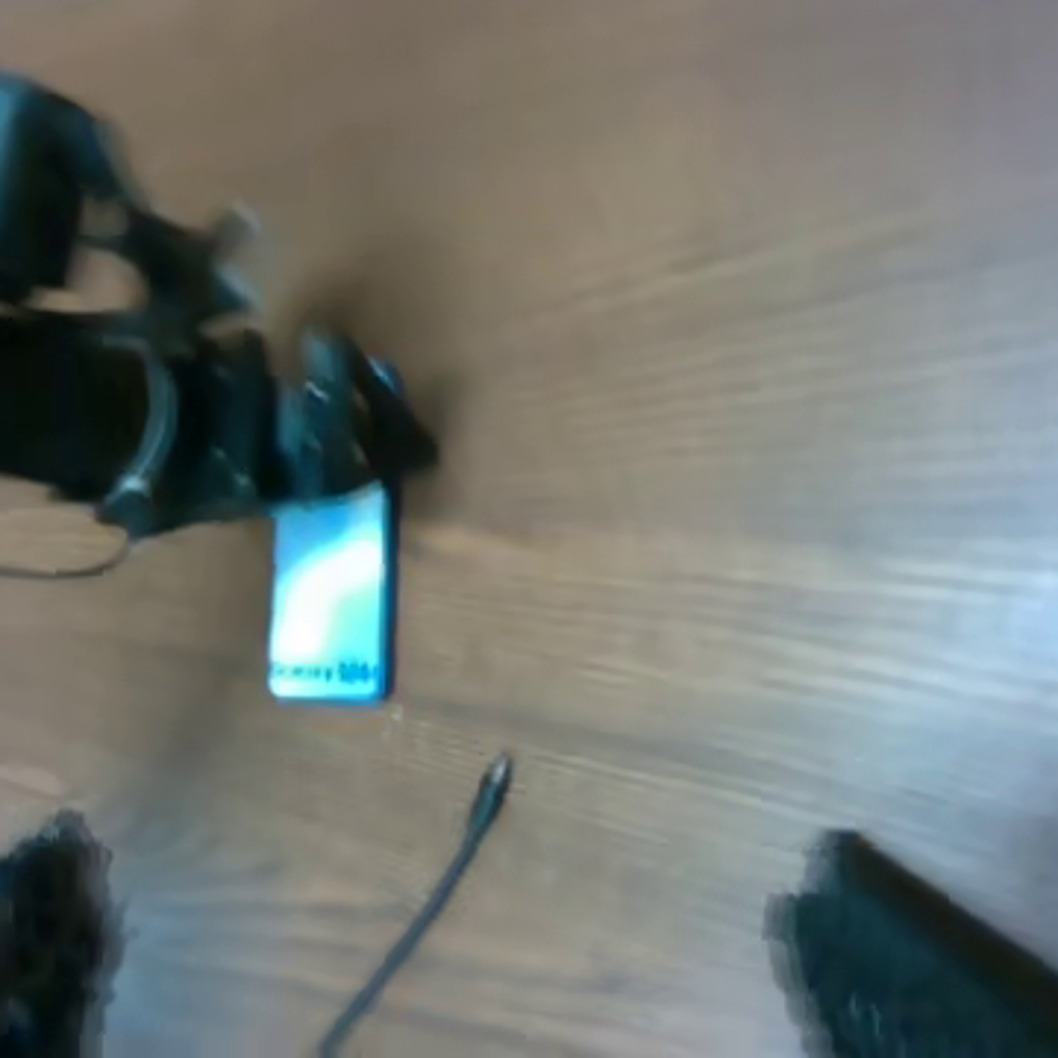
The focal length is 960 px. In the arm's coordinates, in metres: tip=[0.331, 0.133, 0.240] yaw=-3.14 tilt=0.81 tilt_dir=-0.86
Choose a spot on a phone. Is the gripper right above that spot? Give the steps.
Phone: at (336, 592)
Going straight down, the gripper lands at: (927, 740)
Offset right in the image: about -0.251 m
Offset up in the image: about 0.058 m
Image right, in the arm's axes = (cos(yaw), sin(yaw)) = (cos(-3.14), sin(-3.14)) = (-1.000, -0.002)
Image up, in the arm's axes = (-sin(yaw), cos(yaw)) = (0.002, -1.000)
Move = offset right * image right + offset up * image up = -0.251 * (-1.000, -0.002) + 0.058 * (0.002, -1.000) = (0.251, -0.057) m
Goal = tip + move = (0.331, 0.133) + (0.251, -0.057) = (0.582, 0.076) m
Distance to move = sqrt(0.251^2 + (-0.057)^2) = 0.257 m
Lined up (within 0.02 m)? 0.257 >= 0.02, so no
